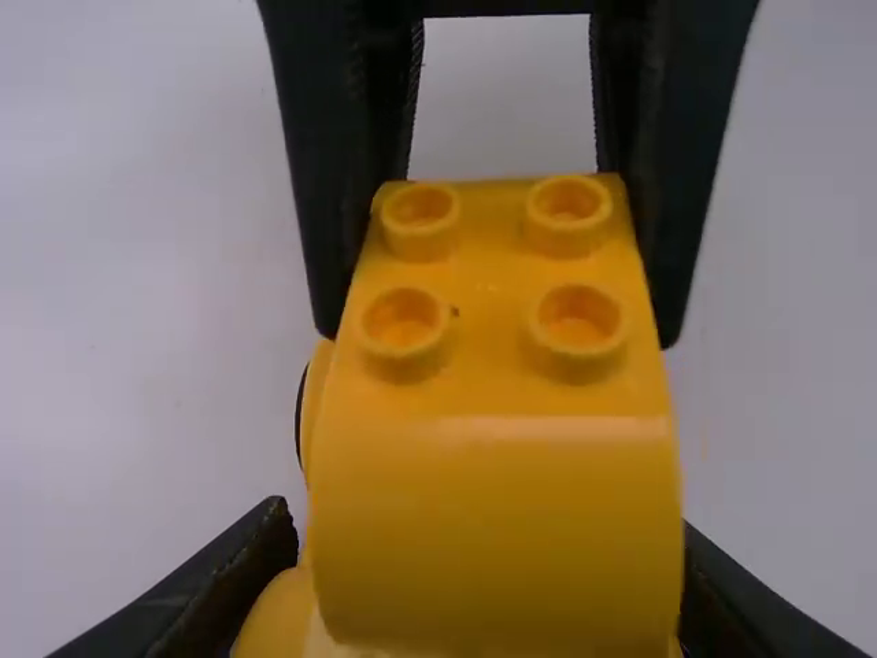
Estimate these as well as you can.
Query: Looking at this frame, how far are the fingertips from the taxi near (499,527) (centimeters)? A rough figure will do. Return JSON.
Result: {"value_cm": 5}
